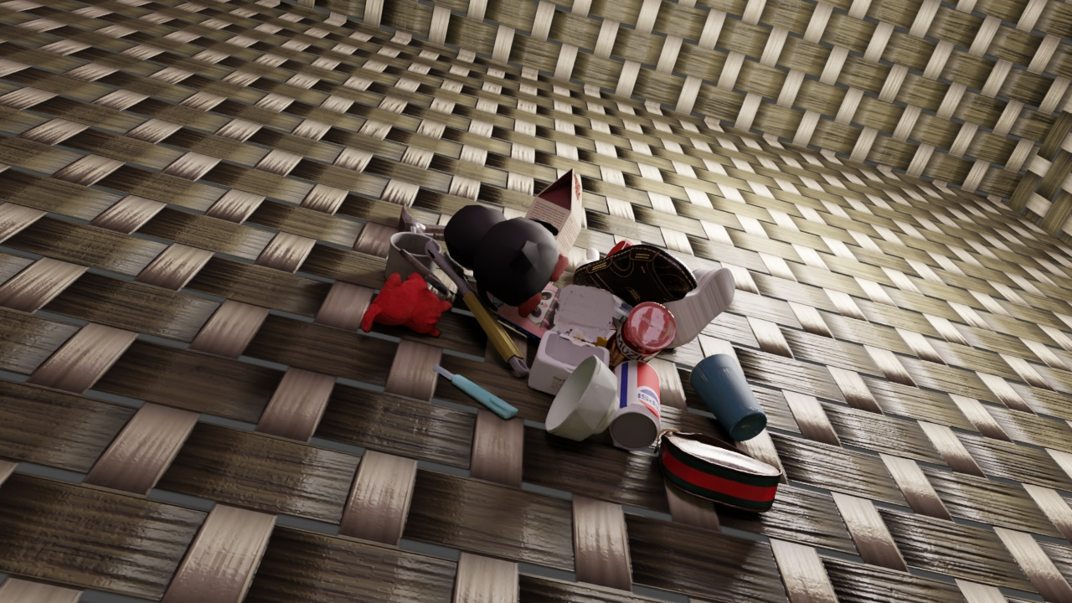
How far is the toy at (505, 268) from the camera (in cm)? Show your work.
Edges: (459, 209), (553, 281)
True span across the view ≈ 18.1 cm
Span in pixels = √((553 - 459)² + (281 - 209)²) = 118 px
Focal length ≈ 770 px
Distance from the camera = focal length · true span / span in pixels = 770 · 18.1 / 118 = 118.1 cm
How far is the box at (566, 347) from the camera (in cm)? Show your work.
Edges: (591, 287), (554, 395)
True span across the view ≈ 16.7 cm
Span in pixels = √((591 - 554)² + (395 - 287)²) = 114 px
Distance from the camera = focal length · true span / span in pixels = 770 · 16.7 / 114 = 112.8 cm
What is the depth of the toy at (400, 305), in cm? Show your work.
Edges: (368, 305), (451, 305)
True span across the view ≈ 12.0 cm
Span in pixels = 451 - 368 = 83 px
Distance from the camera = focal length · true span / span in pixels = 770 · 12.0 / 83 = 111.3 cm
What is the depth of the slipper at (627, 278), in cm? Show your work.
Edges: (572, 282), (692, 273)
True span across the view ≈ 20.0 cm
Span in pixels = √((692 - 572)² + (282 - 273)²) = 120 px
Distance from the camera = focal length · true span / span in pixels = 770 · 20.0 / 120 = 128.3 cm
